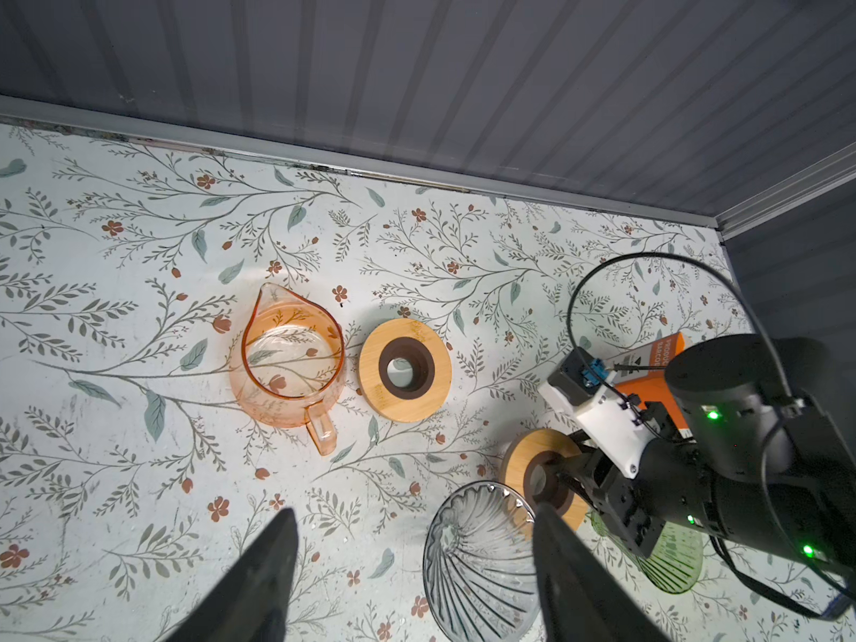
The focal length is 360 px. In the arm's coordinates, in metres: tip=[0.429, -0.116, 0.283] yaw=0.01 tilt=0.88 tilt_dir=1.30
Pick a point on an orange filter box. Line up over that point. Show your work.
Orange filter box: pixel (643, 382)
Spot straight below the gripper: (315, 489)
Gap right in the image ≈ 0.335 m
Gap up in the image ≈ 0.099 m
Image right, in the arm's axes = (cos(yaw), sin(yaw)) = (cos(0.01), sin(0.01)) = (1.000, 0.010)
Image up, in the arm's axes = (-sin(yaw), cos(yaw)) = (-0.010, 1.000)
Move = gap right × image right + gap up × image up = 0.335 × (1.000, 0.010) + 0.099 × (-0.010, 1.000) = (0.334, 0.102) m
New position = tip + move = (0.429, -0.116) + (0.334, 0.102) = (0.763, -0.014) m
Distance to move = √(0.334² + 0.102²) = 0.349 m
Already lined up (within 0.02 m)? 0.349 ≥ 0.02, so no
